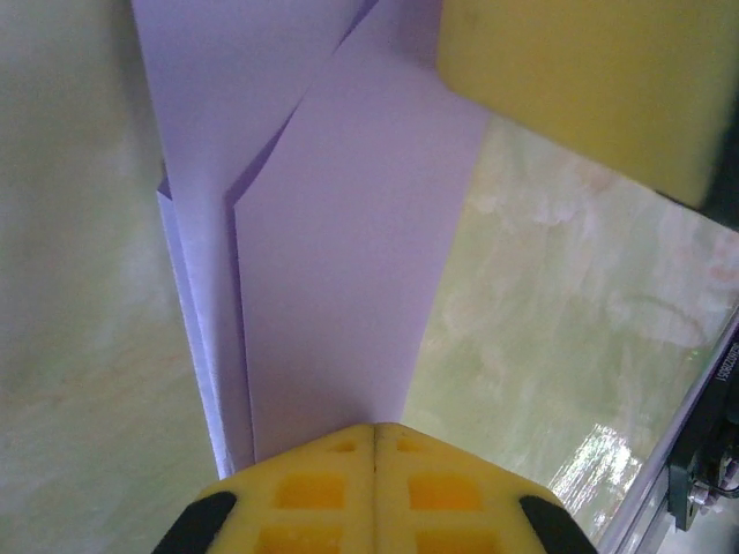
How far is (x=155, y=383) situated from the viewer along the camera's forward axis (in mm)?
65

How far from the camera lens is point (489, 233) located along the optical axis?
0.365 feet

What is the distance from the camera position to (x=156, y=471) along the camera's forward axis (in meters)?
0.07

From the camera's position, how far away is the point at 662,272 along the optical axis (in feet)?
0.67

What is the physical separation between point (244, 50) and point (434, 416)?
0.09 m

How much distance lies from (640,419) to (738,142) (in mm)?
216

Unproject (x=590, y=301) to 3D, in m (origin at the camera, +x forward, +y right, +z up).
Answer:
(0.157, 0.077, -0.009)

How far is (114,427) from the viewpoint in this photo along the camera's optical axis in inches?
2.44

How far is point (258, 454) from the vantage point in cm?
7.6

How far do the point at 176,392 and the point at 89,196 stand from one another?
0.098ft

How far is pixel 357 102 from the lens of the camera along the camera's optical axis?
0.07 meters

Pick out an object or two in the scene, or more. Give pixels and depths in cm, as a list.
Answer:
- folded paper (336, 266): 7.9 cm

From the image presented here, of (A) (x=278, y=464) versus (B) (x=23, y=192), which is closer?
(B) (x=23, y=192)

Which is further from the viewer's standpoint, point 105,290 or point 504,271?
point 504,271

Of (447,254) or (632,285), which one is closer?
(447,254)

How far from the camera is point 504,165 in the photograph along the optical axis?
111mm

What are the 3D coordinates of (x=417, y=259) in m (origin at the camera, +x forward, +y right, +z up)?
(0.093, 0.010, 0.004)
